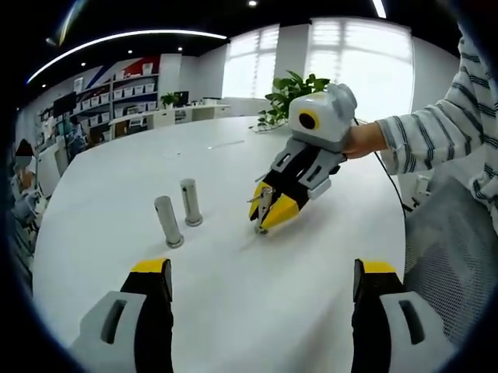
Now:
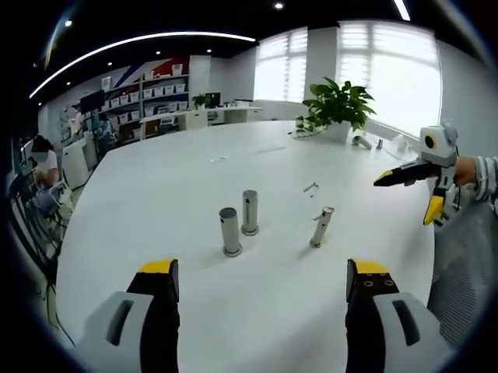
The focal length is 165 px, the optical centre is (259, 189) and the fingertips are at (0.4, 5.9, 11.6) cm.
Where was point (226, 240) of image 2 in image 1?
[166, 231]
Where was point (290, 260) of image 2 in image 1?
[233, 249]
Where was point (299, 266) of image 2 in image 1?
[245, 255]
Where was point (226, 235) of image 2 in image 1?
[165, 226]
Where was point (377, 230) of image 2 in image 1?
[335, 215]
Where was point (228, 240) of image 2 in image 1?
[168, 231]
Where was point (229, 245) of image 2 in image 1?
[170, 236]
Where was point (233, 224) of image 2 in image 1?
[168, 212]
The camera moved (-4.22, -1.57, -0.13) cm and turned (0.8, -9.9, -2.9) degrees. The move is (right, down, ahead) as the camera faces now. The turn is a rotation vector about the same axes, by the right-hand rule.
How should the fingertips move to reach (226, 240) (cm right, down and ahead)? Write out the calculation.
Match in image 1: (166, 231)
Lens distortion: too large to triangulate
Depth ≈ 18.5 cm
Right of the camera ≈ -3.9 cm
Down from the camera ≈ 6.0 cm
From the fingertips = (right, down, depth) - fingertips = (-3.9, 6.0, 18.5) - (0.4, 5.9, 11.6) = (-4.3, 0.1, 6.9) cm
Between the fingers? no
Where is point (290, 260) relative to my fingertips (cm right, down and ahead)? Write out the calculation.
Match in image 1: (233, 249)
Lens distortion: too large to triangulate
Depth ≈ 19.5 cm
Right of the camera ≈ 3.9 cm
Down from the camera ≈ 9.1 cm
From the fingertips = (right, down, depth) - fingertips = (3.9, 9.1, 19.5) - (0.4, 5.9, 11.6) = (3.5, 3.2, 7.9) cm
Between the fingers? no
